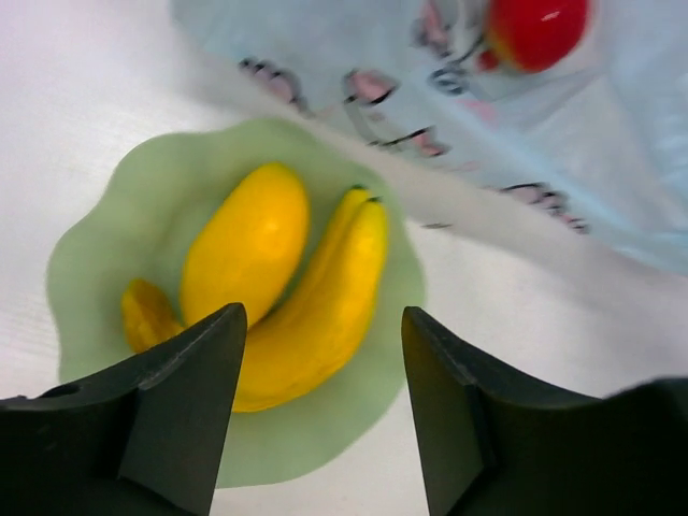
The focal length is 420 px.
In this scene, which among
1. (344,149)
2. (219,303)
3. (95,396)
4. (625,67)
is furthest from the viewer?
(625,67)

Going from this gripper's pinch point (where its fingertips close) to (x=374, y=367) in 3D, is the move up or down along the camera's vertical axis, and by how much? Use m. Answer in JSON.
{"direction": "down", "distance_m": 0.057}

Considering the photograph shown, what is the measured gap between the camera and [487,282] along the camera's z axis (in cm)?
37.9

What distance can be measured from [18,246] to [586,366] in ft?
1.632

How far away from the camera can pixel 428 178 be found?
352 millimetres

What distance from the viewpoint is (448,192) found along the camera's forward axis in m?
0.360

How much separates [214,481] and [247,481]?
0.179 meters

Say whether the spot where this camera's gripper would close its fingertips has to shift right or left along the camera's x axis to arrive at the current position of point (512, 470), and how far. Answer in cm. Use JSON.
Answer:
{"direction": "right", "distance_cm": 3.0}

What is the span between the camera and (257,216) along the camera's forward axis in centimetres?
24.6

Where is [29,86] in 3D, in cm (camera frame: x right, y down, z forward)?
(-19.3, -11.1, 25.8)

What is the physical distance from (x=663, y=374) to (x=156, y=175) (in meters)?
0.549

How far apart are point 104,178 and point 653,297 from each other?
21.11 inches

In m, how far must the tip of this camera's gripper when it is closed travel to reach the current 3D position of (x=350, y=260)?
0.099

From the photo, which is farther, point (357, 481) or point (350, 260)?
point (357, 481)

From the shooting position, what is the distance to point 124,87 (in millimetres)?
275

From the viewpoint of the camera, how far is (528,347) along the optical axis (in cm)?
39.9

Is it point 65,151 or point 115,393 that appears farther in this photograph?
point 65,151

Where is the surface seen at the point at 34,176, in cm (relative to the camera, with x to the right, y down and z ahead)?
(-19.2, -5.6, 26.2)

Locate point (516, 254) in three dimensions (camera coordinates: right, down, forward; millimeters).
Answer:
(164, -10, 388)

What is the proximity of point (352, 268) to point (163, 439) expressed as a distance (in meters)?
0.172

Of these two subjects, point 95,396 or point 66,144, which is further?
point 66,144

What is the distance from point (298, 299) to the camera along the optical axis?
26.8cm

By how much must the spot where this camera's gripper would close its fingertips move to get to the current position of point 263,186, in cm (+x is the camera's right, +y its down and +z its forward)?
(-4.0, -6.4, 10.2)

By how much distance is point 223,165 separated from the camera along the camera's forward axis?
0.247m

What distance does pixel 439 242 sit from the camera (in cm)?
35.9

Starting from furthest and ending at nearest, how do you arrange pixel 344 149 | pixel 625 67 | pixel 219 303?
pixel 625 67 > pixel 344 149 > pixel 219 303

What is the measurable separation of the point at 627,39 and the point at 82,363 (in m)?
0.552
